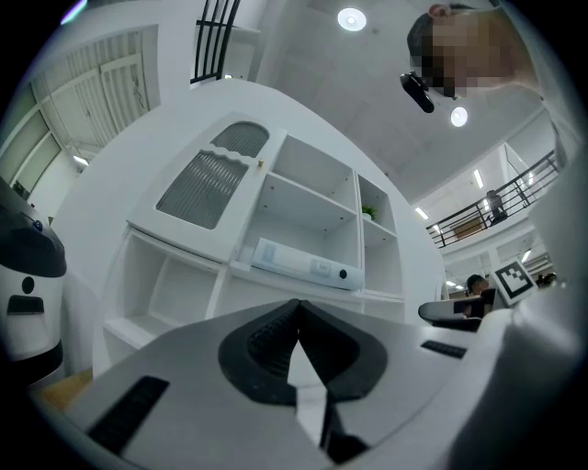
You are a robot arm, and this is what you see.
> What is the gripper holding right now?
The gripper doesn't appear to be holding any object.
> Depth to the white box at 303,266, please.
about 320mm
> Depth reading at the surface at 368,282?
about 691mm
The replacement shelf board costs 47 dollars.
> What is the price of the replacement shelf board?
The replacement shelf board costs 47 dollars.
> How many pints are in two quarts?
Four pints
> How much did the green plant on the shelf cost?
Can't tell from the photo
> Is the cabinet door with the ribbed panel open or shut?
It looks shut
> What's the as-the-crow-flies distance from the surface at 368,282 to the white box at 303,266?
about 569mm
> What's the spatial distance between the surface at 345,269 and the surface at 280,152?
about 651mm
